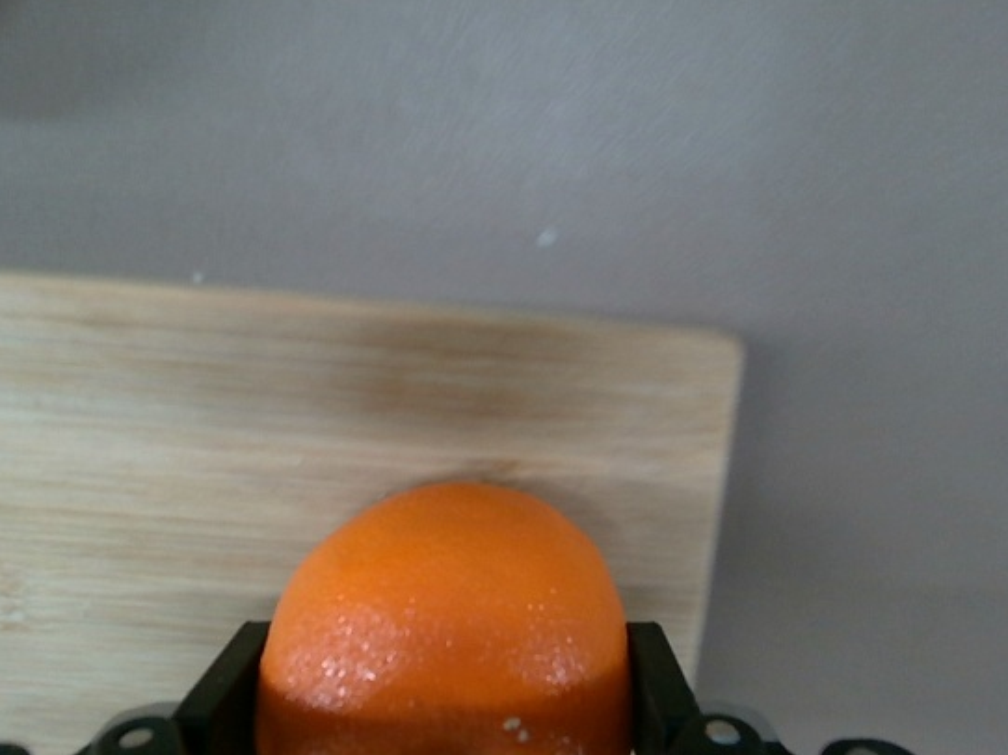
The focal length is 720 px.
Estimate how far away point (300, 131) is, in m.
0.175
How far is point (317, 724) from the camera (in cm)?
12.3
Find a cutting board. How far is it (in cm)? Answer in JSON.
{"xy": [125, 456], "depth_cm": 17.5}
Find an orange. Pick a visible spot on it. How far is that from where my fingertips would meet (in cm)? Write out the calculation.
Where the fingertips would meet: pixel (451, 648), depth ≈ 16.4 cm
Orange: pixel (443, 666), depth ≈ 12.1 cm
Ahead = object depth - fingertip depth = 12.1 - 16.4 = -4.3 cm
Right of the fingertips ≈ 0.1 cm
Down from the fingertips ≈ -1.3 cm
Total distance = √(ahead² + right² + down²) = √((-4.3)² + 0.1² + (-1.3)²) = 4.5 cm
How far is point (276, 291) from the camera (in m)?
0.181
